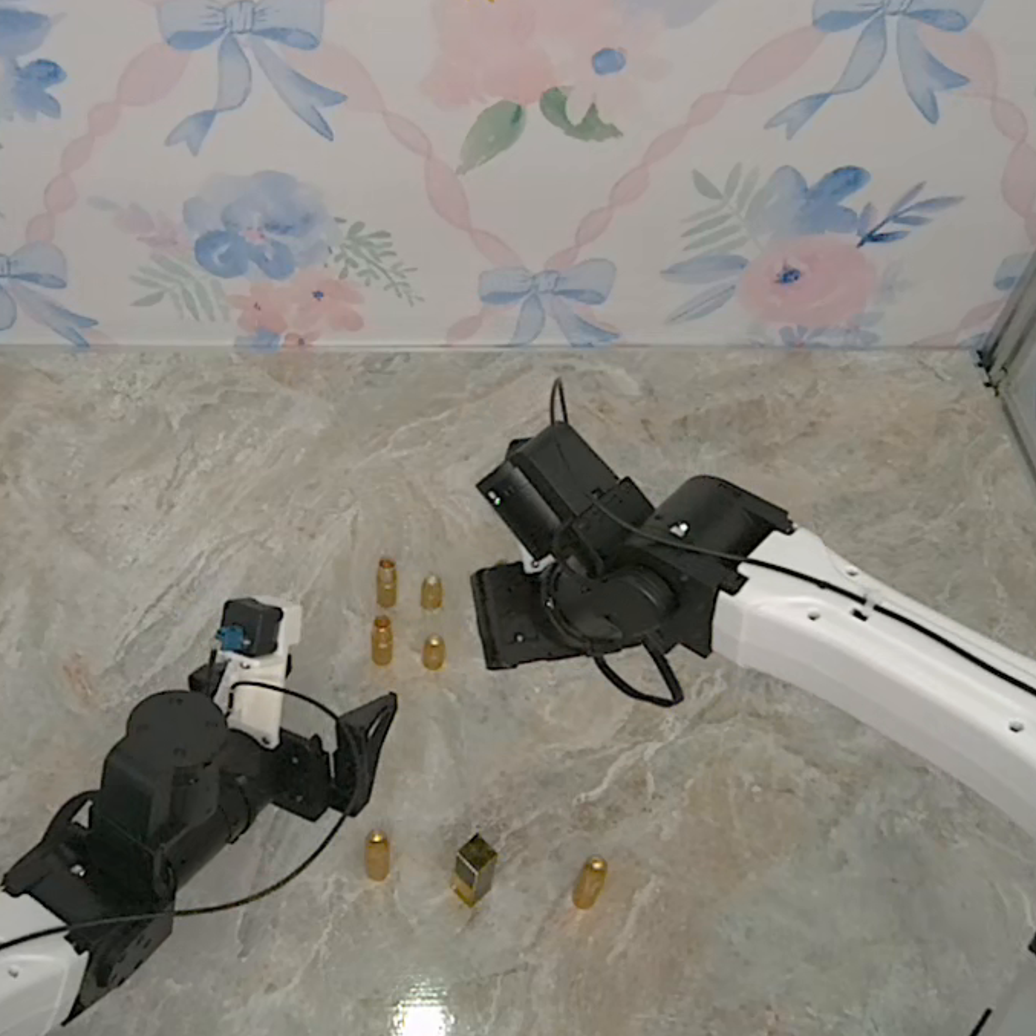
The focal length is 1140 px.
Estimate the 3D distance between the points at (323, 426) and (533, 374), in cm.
23.5
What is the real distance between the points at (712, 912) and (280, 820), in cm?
34.0
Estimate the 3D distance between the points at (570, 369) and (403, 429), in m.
0.20
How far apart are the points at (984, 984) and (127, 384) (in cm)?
92.9
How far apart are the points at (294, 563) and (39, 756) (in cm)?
27.9
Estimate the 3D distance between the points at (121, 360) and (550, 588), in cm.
68.3
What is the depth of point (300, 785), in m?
0.73
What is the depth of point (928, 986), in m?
0.83
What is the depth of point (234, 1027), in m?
0.81
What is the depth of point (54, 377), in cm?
121.7
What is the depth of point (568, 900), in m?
0.87
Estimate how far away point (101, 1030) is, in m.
0.81
